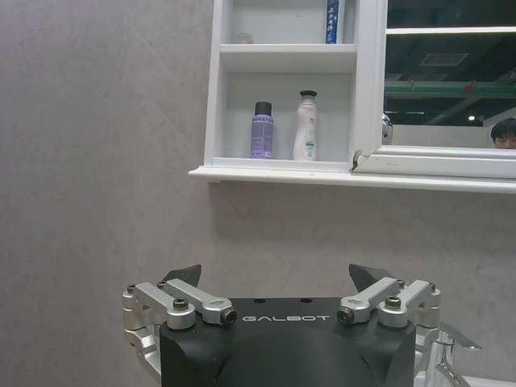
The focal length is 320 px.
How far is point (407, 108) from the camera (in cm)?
58.1
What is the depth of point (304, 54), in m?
0.60
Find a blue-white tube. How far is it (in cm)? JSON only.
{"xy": [337, 12], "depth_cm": 63.3}
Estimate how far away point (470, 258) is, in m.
0.63
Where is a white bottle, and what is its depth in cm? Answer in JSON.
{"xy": [305, 147], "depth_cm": 61.8}
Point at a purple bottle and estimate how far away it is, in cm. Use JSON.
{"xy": [262, 128], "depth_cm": 62.4}
